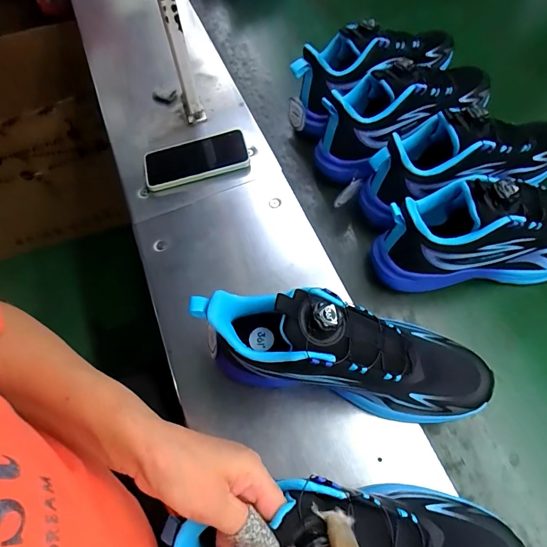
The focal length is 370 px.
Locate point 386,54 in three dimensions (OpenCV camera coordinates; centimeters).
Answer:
(15.2, -30.2, 56.1)

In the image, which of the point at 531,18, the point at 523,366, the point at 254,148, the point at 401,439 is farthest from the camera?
the point at 531,18

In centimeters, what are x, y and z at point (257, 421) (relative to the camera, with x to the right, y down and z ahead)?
(-1.9, 16.4, 39.3)

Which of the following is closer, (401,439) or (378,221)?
(401,439)

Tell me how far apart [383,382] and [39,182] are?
1243 millimetres

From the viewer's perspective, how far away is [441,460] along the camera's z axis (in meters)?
0.39

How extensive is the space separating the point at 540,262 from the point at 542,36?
2.868 ft

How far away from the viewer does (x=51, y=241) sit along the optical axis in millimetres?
1423

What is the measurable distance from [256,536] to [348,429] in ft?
0.62

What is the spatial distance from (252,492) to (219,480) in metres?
0.03

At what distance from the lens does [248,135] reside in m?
0.60

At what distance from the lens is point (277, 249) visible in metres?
0.51

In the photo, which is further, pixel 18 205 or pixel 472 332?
pixel 18 205

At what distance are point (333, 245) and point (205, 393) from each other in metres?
0.27

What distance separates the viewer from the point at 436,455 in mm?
390

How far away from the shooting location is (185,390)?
1.394 feet

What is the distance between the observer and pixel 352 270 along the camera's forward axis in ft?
1.69

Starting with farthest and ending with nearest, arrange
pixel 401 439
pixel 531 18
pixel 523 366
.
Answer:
pixel 531 18, pixel 523 366, pixel 401 439

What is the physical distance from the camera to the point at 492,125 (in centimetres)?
47.9

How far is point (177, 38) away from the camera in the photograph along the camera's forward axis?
531 mm

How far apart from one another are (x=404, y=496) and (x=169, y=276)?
35.9 centimetres

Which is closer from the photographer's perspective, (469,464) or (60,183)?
(469,464)

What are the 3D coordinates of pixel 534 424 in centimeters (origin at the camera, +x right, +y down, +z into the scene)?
(27.8, 16.5, 41.4)
